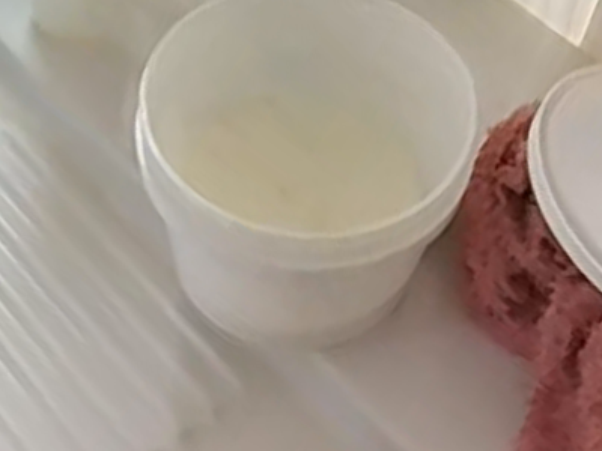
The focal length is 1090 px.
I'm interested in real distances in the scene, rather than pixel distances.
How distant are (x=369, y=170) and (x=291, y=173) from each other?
0.04m

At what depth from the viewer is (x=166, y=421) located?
459 millimetres

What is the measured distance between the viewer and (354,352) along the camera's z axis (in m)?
0.46

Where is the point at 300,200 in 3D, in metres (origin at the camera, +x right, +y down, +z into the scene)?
(0.000, -0.011, 0.487)

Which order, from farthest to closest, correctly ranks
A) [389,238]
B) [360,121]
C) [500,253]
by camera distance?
[360,121], [500,253], [389,238]

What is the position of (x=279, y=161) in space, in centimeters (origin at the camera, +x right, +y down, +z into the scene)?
(-1.0, -2.8, 47.7)

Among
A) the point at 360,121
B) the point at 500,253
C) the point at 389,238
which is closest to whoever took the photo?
the point at 389,238

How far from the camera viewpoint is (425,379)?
469 mm

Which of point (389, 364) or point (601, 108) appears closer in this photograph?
point (601, 108)

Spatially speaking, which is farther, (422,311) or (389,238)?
(422,311)

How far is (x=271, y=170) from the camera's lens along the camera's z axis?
1.569 feet

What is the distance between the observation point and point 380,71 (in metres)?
0.47

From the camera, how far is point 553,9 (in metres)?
0.51

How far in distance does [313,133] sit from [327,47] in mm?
39

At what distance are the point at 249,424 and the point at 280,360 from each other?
0.03 metres

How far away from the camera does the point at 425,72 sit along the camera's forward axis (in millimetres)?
467

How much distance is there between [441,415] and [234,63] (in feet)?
0.57

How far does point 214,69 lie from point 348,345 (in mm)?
128

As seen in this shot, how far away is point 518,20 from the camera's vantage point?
587 mm

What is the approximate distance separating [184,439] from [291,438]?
46 mm

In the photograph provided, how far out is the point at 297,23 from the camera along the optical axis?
447 millimetres

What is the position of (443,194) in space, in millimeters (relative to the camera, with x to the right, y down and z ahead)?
(51, -11, 391)

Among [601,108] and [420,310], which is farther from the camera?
[420,310]
